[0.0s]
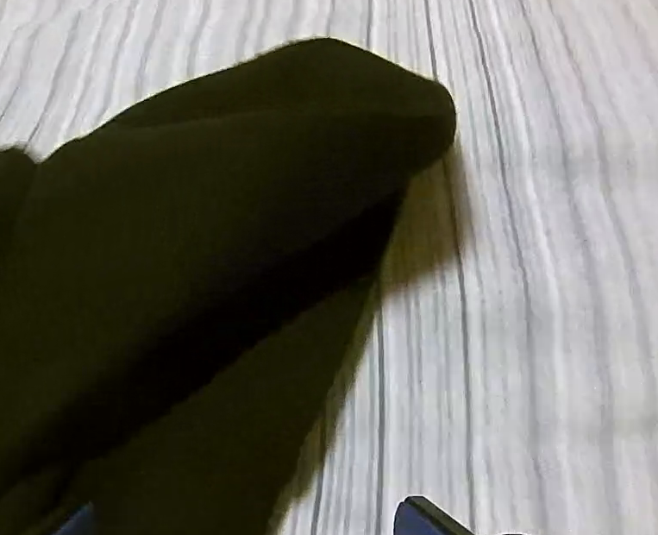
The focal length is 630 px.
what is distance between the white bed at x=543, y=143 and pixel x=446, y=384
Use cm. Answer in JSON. {"result_cm": 11.3}
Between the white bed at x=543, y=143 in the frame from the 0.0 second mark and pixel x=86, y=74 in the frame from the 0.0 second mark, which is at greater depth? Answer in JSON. {"result": "pixel x=86, y=74 in the frame from the 0.0 second mark"}
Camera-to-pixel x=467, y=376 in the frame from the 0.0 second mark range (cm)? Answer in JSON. {"result_cm": 20.1}
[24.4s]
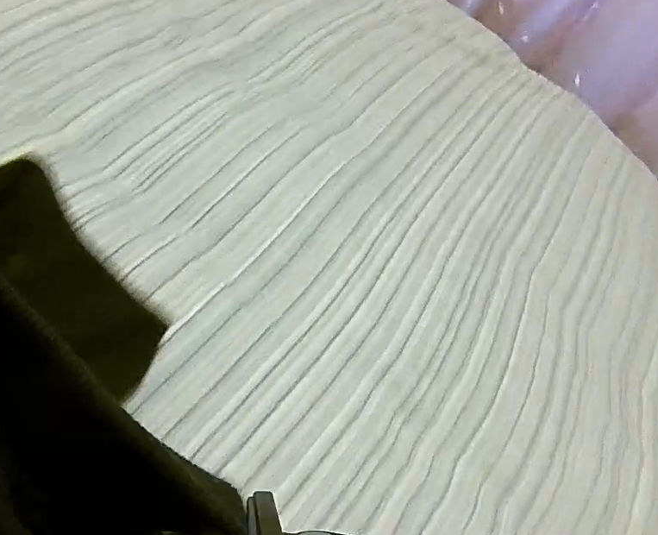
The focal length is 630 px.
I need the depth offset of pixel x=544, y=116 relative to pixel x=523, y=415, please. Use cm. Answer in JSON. {"result_cm": 37.1}
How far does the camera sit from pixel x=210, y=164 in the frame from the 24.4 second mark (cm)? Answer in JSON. {"result_cm": 55.3}
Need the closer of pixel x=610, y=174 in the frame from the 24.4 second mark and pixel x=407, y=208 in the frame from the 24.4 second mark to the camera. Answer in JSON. {"result": "pixel x=407, y=208 in the frame from the 24.4 second mark"}
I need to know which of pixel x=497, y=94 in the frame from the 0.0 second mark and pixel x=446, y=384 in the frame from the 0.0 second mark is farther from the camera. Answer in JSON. {"result": "pixel x=497, y=94 in the frame from the 0.0 second mark"}
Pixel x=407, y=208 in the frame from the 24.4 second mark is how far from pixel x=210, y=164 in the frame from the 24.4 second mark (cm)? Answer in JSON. {"result_cm": 19.8}
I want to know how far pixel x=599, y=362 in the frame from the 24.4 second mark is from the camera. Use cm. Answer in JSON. {"result_cm": 62.3}
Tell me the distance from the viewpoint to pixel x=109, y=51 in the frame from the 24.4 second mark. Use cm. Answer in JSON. {"result_cm": 58.7}
